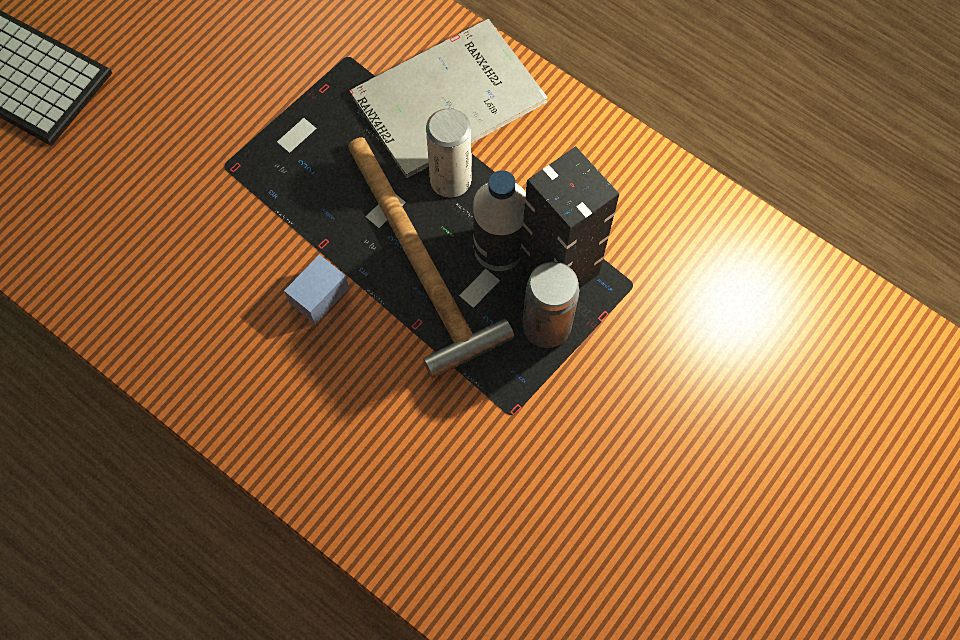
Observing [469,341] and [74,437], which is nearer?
[469,341]

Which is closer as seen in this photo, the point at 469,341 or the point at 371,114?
the point at 469,341

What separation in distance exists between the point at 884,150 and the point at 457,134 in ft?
3.970

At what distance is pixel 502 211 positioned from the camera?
4.144 feet

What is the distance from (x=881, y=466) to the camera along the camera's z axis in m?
1.301

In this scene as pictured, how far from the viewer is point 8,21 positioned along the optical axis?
150.6cm

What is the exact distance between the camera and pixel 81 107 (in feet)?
4.816

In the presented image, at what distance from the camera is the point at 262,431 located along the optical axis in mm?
1314

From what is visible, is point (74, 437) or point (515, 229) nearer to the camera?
point (515, 229)

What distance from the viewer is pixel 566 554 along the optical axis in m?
1.262

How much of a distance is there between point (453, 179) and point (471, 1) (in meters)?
1.057

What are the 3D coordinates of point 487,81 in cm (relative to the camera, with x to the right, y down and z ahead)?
(1.0, -31.5, 147.7)

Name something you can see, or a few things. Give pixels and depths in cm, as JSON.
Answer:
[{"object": "bottle", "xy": [499, 222], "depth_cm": 127.3}, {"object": "block", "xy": [317, 289], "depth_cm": 133.6}]

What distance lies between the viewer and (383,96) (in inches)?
57.77

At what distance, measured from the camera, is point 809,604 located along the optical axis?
1.243 m

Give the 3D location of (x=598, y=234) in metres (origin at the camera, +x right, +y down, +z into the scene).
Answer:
(0.133, -0.096, 1.255)

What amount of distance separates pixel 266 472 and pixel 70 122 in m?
0.548

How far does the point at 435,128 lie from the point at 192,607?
0.994m
